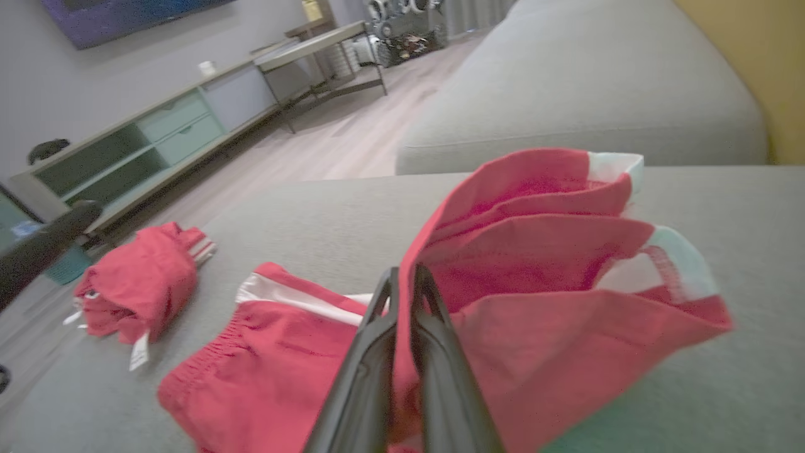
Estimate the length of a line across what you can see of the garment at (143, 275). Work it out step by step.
Real size ≈ 15.4 cm
Opposite edges: (103, 336), (178, 225)
Size in the image = √((178 - 103)² + (336 - 225)²) = 134 px
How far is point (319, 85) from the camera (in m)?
2.738
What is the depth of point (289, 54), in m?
1.897
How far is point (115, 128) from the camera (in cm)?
158.2
